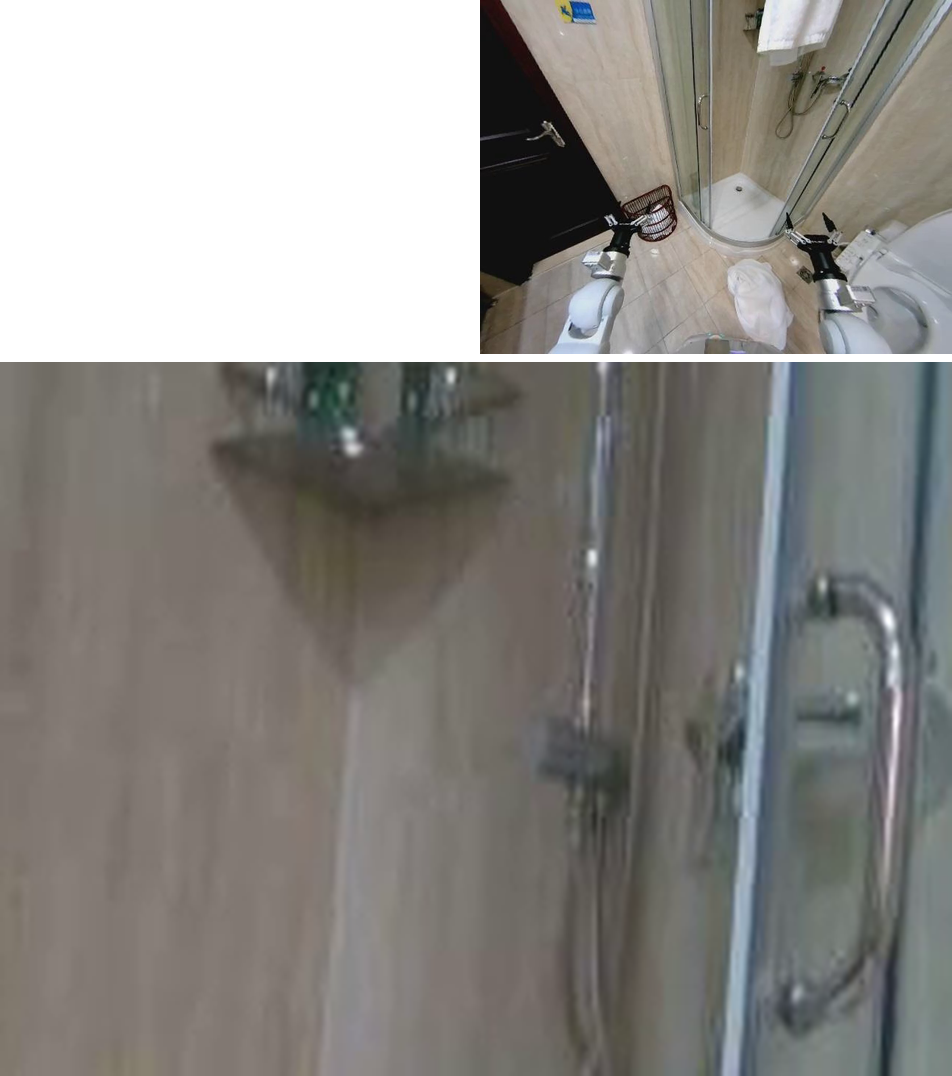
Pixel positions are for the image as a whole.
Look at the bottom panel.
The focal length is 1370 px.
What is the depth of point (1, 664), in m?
1.28
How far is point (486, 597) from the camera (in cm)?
139.7
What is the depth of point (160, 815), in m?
1.40
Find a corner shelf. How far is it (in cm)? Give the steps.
Location: (369, 410)
Opposite edges: (230, 394), (488, 443)
Apparent size = sqrt((488 - 230)**2 + (443 - 394)**2) = 263 px
Physical size ~ 27.4 cm
Distance from the camera = focal length * physical size / apparent size = 1370 * 27.4 / 263 = 142.7 cm
